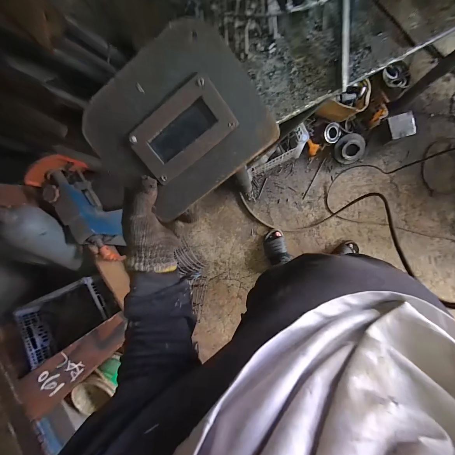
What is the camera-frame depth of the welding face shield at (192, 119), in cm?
32.4
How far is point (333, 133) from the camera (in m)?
1.118
